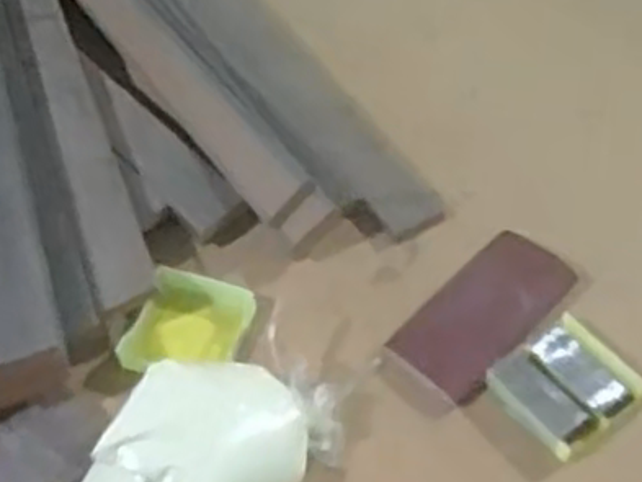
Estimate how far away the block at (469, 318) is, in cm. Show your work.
Endpoints: (543, 247), (423, 377)
True span: about 10.8 cm
Span in the image = sqrt((543 - 423)^2 + (377 - 247)^2) = 177 px
Focal length: about 1020 px
Distance = focal length * true span / span in the image = 1020 * 10.8 / 177 = 62.2 cm
